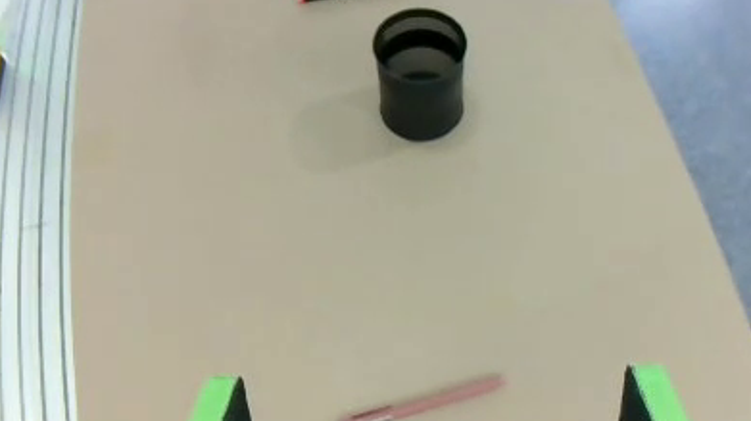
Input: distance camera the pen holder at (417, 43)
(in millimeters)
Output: 628 millimeters
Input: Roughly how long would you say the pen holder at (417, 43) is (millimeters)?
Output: 124 millimeters
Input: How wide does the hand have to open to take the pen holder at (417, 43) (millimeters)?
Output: 71 millimeters
